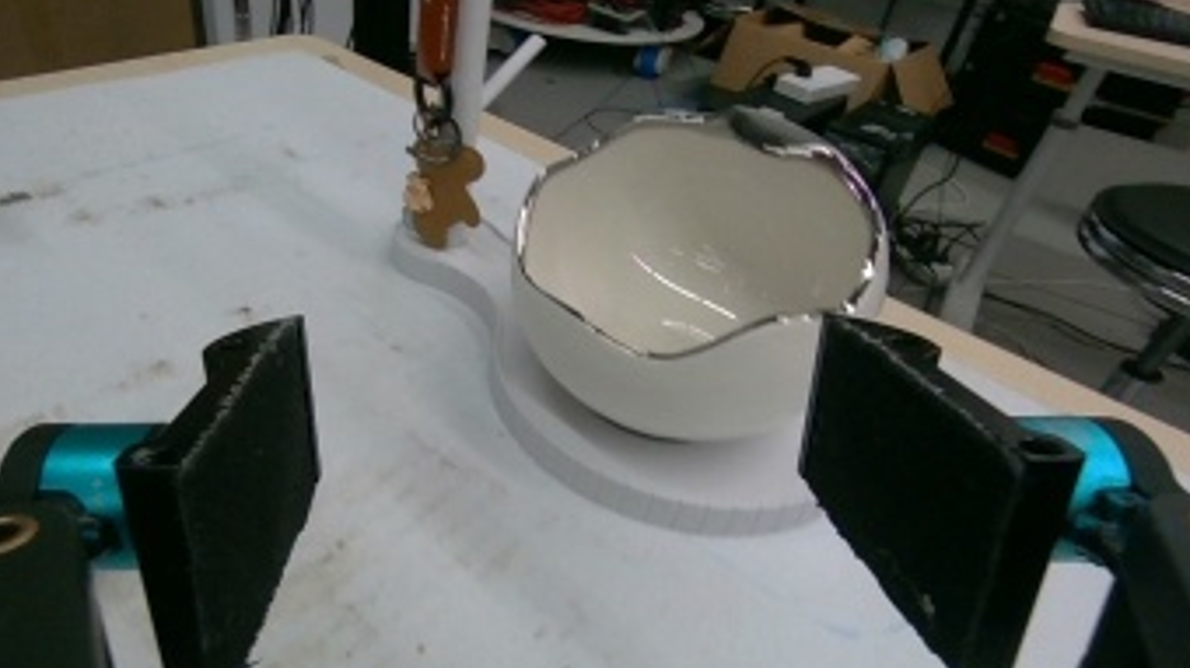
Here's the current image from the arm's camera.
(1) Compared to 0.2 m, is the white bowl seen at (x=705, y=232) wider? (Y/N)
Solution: N
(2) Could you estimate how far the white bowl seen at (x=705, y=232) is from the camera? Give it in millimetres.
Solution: Estimated at 323 mm.
